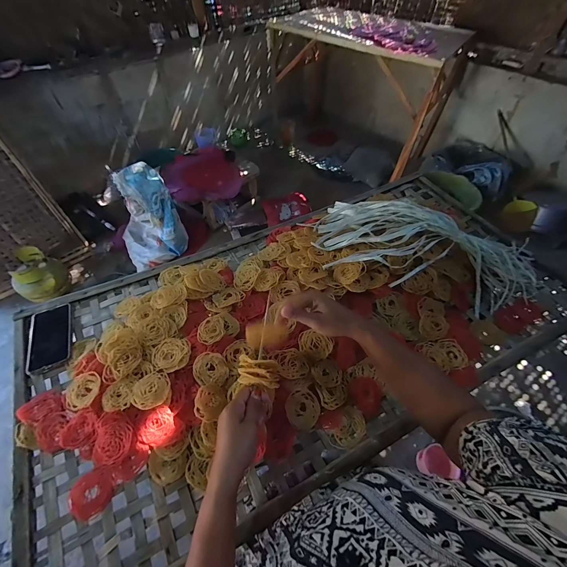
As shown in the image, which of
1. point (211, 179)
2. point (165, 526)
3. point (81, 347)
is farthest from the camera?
point (211, 179)

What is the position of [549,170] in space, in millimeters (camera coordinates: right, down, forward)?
(1957, -833, 2071)

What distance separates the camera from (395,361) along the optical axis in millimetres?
432

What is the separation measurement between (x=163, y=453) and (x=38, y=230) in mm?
1990

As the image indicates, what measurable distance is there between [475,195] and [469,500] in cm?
239.2

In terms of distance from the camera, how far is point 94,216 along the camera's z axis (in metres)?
2.011

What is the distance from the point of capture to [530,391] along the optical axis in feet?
4.718

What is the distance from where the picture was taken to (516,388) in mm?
1446

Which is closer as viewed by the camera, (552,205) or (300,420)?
(300,420)

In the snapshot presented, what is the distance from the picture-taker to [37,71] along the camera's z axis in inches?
71.94

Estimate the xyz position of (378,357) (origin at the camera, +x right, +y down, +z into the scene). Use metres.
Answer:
(0.148, 0.115, 0.438)

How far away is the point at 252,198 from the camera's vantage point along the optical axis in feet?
7.781

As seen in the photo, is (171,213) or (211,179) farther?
(211,179)

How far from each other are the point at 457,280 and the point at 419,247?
0.409 ft

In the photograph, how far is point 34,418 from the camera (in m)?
0.498

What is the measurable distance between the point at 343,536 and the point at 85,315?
25.86 inches

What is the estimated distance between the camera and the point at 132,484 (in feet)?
1.490

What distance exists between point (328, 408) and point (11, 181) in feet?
7.364

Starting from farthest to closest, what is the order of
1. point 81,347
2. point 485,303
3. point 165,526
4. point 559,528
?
1. point 485,303
2. point 81,347
3. point 165,526
4. point 559,528

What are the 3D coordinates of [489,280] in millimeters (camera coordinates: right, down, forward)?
(482, -6, 659)

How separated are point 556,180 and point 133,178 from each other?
2862mm

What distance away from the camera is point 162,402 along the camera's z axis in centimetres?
48.5

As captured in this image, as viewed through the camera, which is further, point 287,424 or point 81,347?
point 81,347
